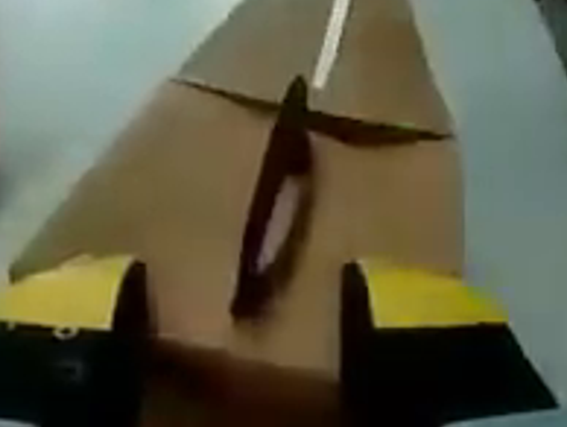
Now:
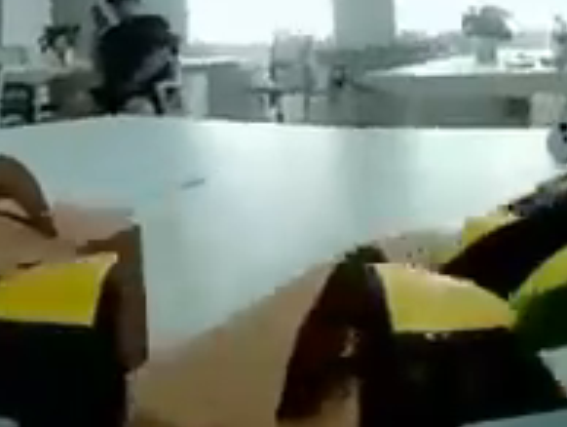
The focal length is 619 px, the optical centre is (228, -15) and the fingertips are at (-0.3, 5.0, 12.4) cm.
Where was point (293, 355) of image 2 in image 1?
[242, 253]
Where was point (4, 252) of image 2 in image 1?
out of view
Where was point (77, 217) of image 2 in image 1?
out of view
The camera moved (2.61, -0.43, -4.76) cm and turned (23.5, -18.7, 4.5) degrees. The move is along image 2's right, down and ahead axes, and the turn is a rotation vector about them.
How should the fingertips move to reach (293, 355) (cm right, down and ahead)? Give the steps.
Match in image 1: (242, 253)
Lens distortion: too large to triangulate
Estimated depth ≈ 13.5 cm
Right of the camera ≈ 1.6 cm
Down from the camera ≈ 9.3 cm
From the fingertips = (right, down, depth) - fingertips = (1.6, 9.3, 13.5) - (-0.3, 5.0, 12.4) = (1.9, 4.3, 1.1) cm
Between the fingers? no
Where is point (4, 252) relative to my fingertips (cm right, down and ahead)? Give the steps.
Match in image 1: out of view, so can't triangulate
Estimated depth ≈ 23.3 cm
Right of the camera ≈ -9.5 cm
Down from the camera ≈ 11.4 cm
From the fingertips = (right, down, depth) - fingertips = (-9.5, 11.4, 23.3) - (-0.3, 5.0, 12.4) = (-9.2, 6.4, 10.9) cm
Between the fingers? no
